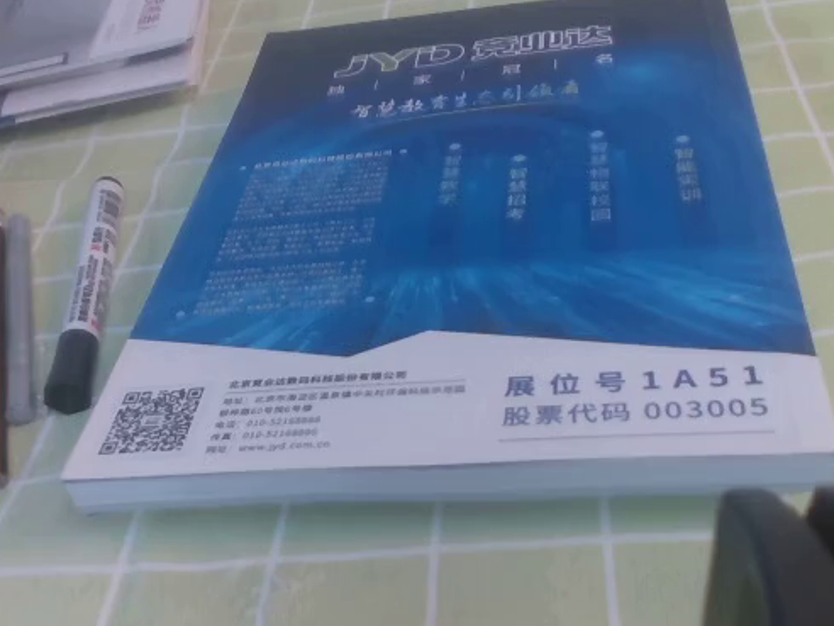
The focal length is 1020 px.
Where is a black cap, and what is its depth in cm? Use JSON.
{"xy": [66, 394], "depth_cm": 35.9}
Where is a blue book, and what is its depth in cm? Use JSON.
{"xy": [478, 263], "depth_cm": 32.6}
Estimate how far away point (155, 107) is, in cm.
51.1
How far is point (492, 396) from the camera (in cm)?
28.3
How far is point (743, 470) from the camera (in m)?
0.254
